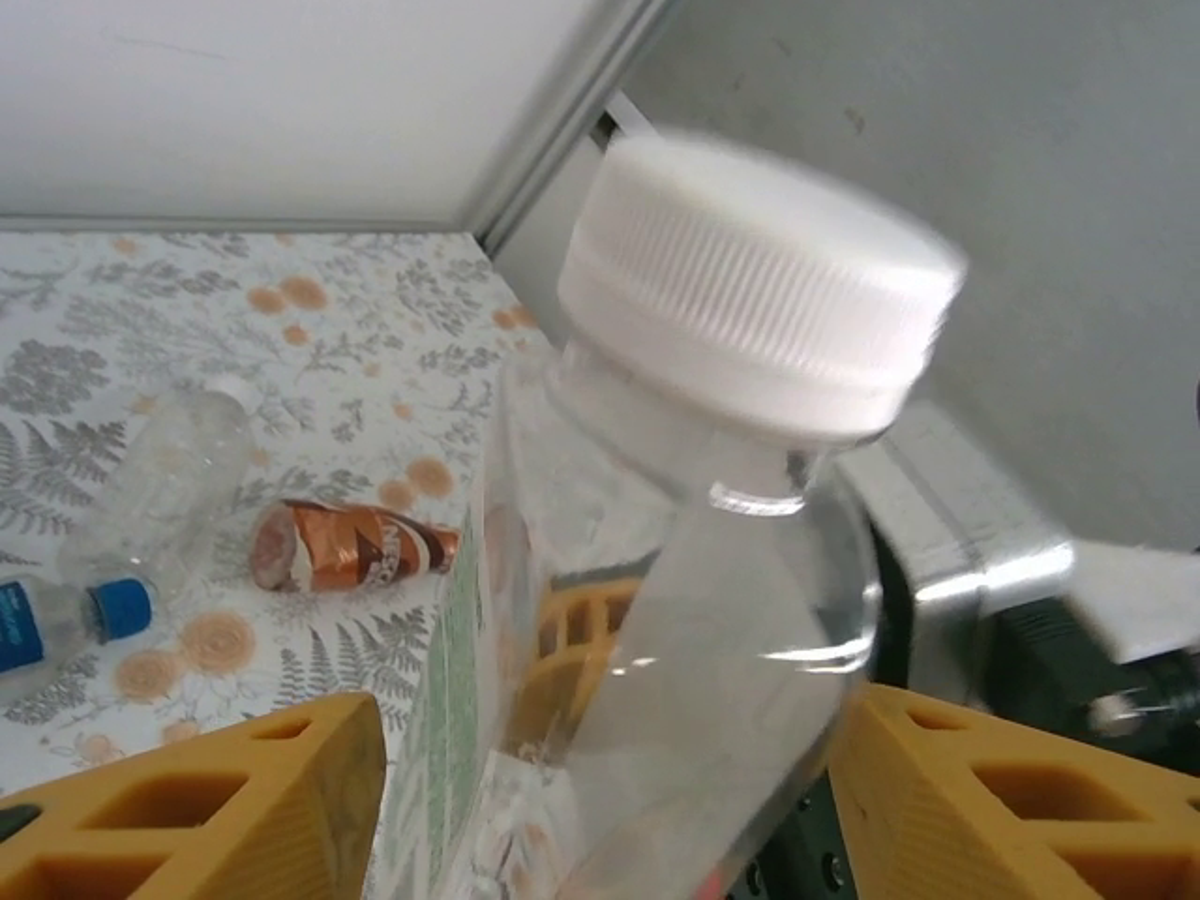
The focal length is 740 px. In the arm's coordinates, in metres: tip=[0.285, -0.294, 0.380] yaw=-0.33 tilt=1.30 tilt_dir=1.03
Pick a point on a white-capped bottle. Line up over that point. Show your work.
White-capped bottle: at (700, 619)
Spot straight below the gripper: (606, 725)
Gap right in the picture ≈ -0.006 m, after correcting for the viewing angle (in raw pixels, the point is right of the landing spot)
Gap up in the picture ≈ 0.000 m
Picture right, in the arm's axes = (cos(yaw), sin(yaw)) = (cos(-0.33), sin(-0.33)) = (0.946, -0.324)
Picture up, in the arm's axes = (-sin(yaw), cos(yaw)) = (0.324, 0.946)
Move = gap right × picture right + gap up × picture up = -0.006 × (0.946, -0.324) + 0.000 × (0.324, 0.946) = (-0.006, 0.002) m
Target = tip + move = (0.285, -0.294) + (-0.006, 0.002) = (0.279, -0.292) m
Distance to move = √((-0.006)² + 0.002²) = 0.006 m
Lined up already (within 0.02 m)? 0.006 < 0.02, so yes
